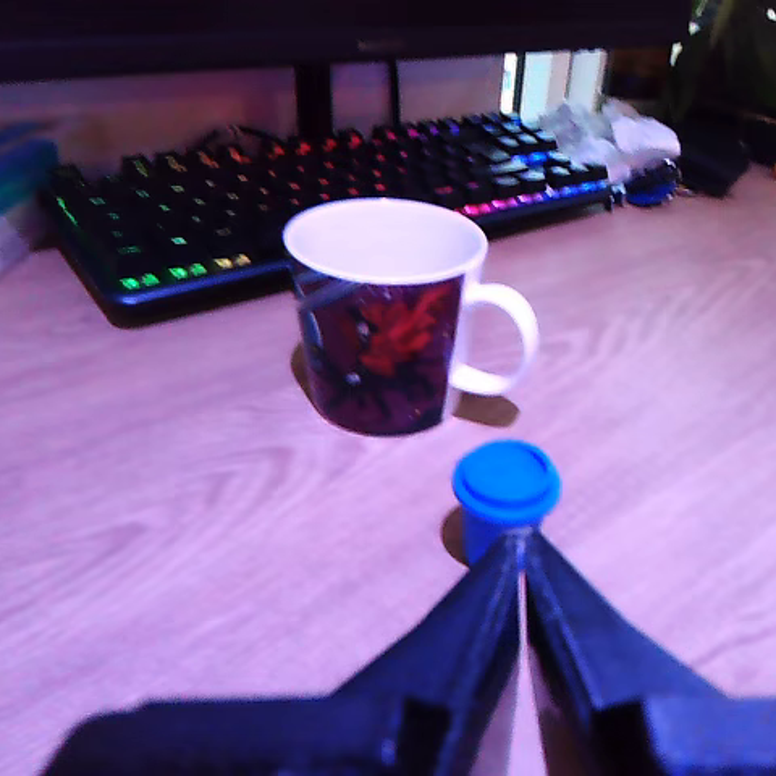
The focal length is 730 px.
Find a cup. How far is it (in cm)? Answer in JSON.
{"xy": [392, 322], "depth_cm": 28.1}
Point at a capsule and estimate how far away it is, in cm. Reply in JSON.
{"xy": [508, 487], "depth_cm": 24.1}
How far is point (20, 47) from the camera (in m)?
0.334
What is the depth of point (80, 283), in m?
0.408
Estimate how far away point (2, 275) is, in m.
0.407
